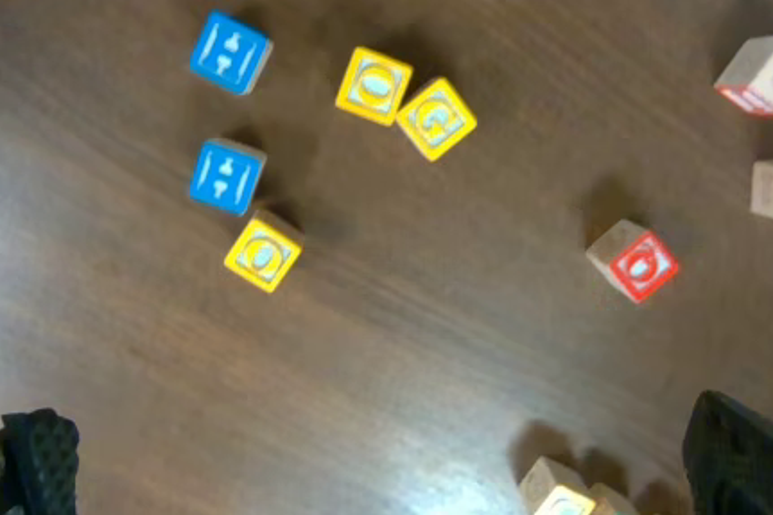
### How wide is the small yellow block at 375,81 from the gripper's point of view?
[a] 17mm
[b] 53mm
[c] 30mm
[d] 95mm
c

